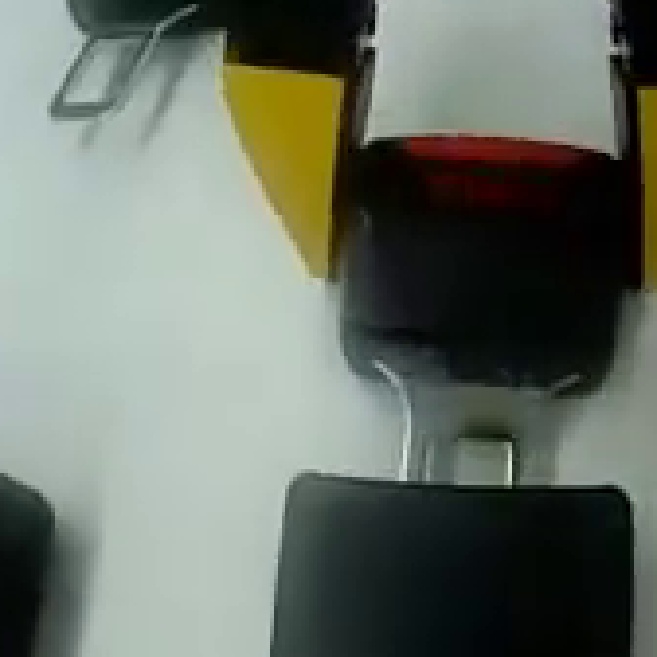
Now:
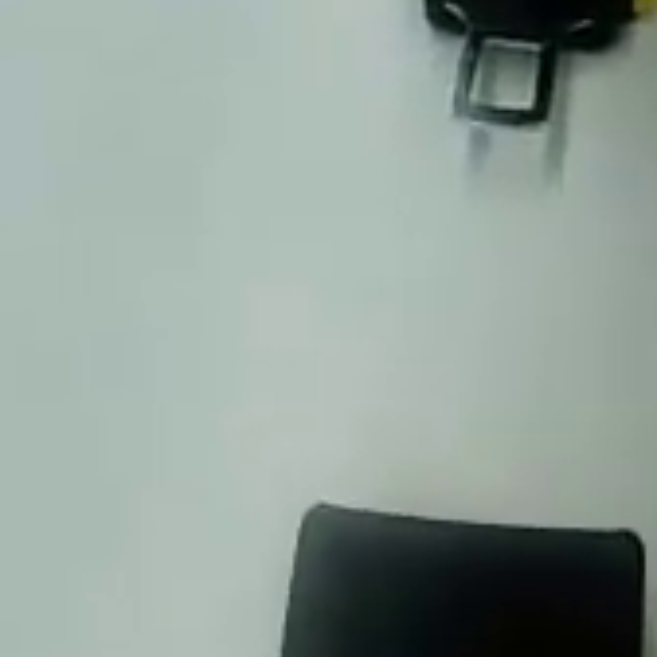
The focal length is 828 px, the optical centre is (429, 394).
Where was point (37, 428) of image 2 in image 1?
out of view
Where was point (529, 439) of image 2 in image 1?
[34, 362]
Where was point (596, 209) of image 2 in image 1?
[150, 157]
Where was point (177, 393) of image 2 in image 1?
out of view
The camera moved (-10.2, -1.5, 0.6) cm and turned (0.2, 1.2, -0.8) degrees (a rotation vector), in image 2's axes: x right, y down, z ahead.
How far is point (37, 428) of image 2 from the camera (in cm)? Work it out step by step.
In image 1: out of view, so can't triangulate
Depth ~ 15.1 cm
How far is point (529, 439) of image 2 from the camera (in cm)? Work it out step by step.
In image 1: (34, 362)
Lens distortion: too large to triangulate
Depth ~ 14.9 cm
